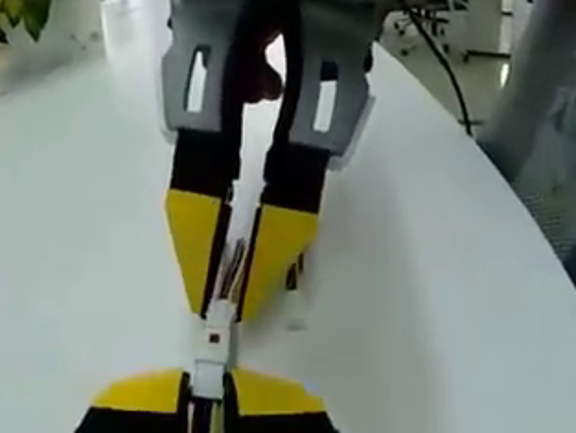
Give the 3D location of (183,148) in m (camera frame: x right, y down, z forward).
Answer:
(-0.038, -0.025, 0.136)

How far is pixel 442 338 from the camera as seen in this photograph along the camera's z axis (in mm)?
157

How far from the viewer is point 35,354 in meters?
0.145

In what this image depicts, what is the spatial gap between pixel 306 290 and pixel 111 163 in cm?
19.1

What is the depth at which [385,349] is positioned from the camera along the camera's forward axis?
0.509 ft

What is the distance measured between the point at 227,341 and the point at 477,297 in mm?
121

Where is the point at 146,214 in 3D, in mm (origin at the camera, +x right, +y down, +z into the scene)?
(-86, -1, 227)

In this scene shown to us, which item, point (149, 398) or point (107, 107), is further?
point (107, 107)

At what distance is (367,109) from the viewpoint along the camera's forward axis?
0.471 ft

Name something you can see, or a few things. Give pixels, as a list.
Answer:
- cable connector [210, 338]

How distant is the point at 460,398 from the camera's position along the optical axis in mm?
133

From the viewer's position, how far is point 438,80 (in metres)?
2.708

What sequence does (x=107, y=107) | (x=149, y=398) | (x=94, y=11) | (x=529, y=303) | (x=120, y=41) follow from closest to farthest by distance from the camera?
(x=149, y=398) < (x=529, y=303) < (x=107, y=107) < (x=94, y=11) < (x=120, y=41)

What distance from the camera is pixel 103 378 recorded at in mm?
140

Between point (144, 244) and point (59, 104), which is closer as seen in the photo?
point (144, 244)

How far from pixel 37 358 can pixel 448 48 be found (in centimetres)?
401.8

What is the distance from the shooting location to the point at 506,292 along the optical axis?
0.569 feet

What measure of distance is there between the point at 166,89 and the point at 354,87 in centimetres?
7.1
